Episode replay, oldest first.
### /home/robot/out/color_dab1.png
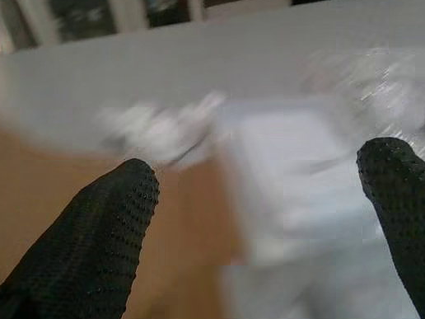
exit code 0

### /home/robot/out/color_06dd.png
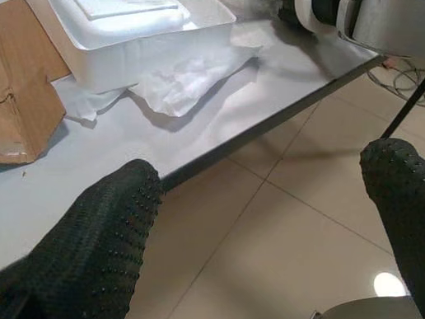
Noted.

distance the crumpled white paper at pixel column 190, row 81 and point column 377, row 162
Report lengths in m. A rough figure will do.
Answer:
About 0.12 m
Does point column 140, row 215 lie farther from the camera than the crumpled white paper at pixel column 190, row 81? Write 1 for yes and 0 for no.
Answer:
0
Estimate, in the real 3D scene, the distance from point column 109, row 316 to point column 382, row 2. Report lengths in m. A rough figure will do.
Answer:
About 0.21 m
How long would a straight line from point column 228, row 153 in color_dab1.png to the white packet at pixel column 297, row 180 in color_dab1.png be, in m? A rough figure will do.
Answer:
About 0.04 m
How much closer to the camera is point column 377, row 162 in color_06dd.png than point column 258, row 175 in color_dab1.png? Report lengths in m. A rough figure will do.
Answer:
0.09 m
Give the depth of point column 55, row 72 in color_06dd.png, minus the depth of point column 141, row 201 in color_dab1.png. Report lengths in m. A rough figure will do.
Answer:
0.11 m
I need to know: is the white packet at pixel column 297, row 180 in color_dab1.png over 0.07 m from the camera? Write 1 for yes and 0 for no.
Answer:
1
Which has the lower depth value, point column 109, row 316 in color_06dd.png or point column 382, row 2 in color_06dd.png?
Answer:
Point column 109, row 316 in color_06dd.png
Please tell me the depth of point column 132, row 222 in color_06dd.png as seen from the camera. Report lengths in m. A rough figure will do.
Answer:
About 0.08 m
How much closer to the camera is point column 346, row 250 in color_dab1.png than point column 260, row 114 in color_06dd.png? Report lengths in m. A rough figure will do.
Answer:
0.07 m
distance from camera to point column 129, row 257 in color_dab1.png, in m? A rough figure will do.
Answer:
About 0.08 m
